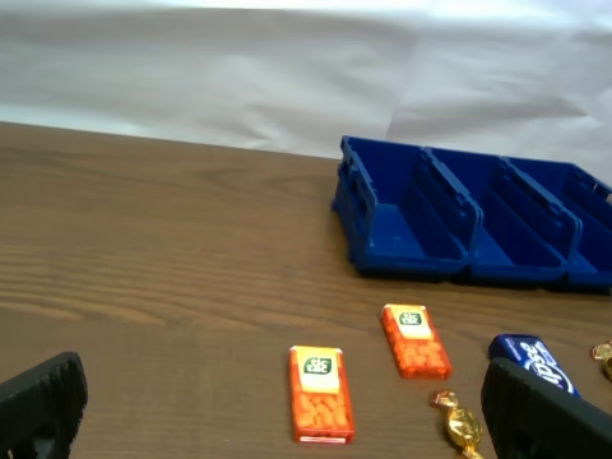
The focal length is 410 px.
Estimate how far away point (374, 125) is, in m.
0.591
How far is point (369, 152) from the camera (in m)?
0.479
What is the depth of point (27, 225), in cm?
39.0
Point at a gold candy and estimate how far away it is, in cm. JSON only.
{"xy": [464, 427], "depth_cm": 26.1}
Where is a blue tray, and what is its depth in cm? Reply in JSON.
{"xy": [472, 216], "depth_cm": 36.7}
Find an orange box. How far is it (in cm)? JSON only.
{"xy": [319, 389], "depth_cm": 26.9}
